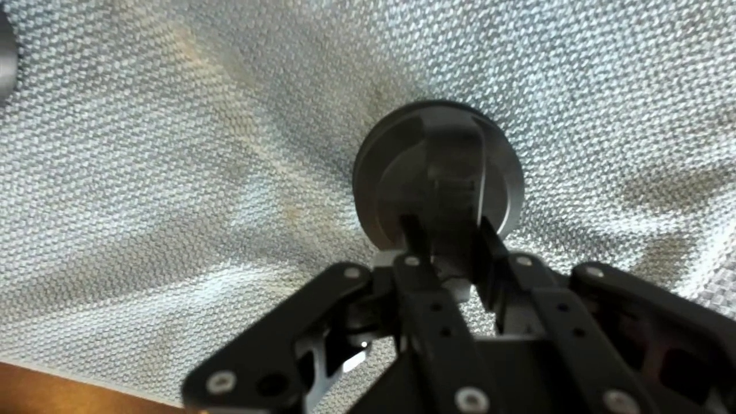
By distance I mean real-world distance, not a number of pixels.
spatial distance the point at column 513, row 353 to the point at column 628, row 304	39 mm
excess range of the point at column 145, row 324 relative to the point at column 628, row 304	159 mm
camera-to-point at column 38, row 231 distance	242 mm
distance between the point at column 559, row 84 and the point at column 145, row 324	280 mm
range to the point at column 215, row 161	228 mm
